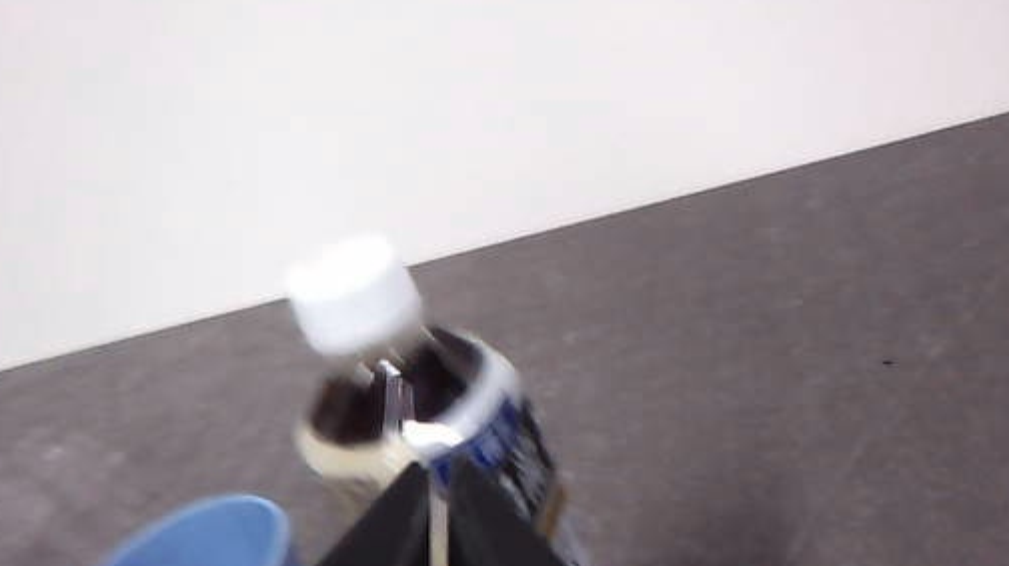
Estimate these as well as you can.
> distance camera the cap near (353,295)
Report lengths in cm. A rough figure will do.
23 cm.
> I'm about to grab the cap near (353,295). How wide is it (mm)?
31 mm.
